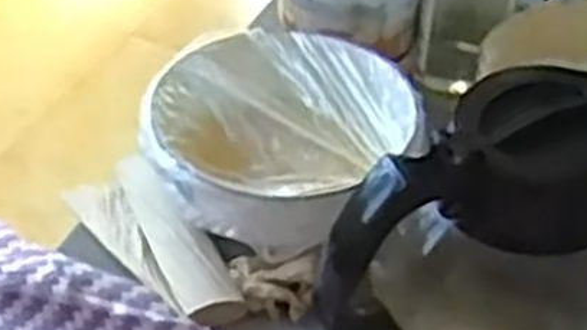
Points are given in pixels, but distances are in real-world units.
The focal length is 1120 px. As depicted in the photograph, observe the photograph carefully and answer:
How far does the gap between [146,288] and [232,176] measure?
0.289 ft

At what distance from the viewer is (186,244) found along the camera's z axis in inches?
28.17

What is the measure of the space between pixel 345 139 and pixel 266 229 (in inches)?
3.32

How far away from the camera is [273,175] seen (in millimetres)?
700

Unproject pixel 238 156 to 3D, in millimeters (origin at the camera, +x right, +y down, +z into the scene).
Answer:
(-35, -5, 718)

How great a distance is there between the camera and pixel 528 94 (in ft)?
1.979

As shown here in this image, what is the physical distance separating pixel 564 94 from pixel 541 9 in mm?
226

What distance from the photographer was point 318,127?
0.720 meters

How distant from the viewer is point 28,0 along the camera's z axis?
6.451ft

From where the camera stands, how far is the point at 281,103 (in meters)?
0.744

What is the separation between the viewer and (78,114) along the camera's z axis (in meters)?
1.750

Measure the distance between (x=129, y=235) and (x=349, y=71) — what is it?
18.3 cm

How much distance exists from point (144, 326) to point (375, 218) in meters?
0.165

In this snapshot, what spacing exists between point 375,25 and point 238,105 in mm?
132

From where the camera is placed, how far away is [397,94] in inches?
28.96

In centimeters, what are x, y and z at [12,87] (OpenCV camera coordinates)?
(-45.4, -12.6, 179.2)

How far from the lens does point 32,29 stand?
1.910 metres

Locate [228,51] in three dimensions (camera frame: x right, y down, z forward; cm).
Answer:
(-4.5, -7.8, 77.0)
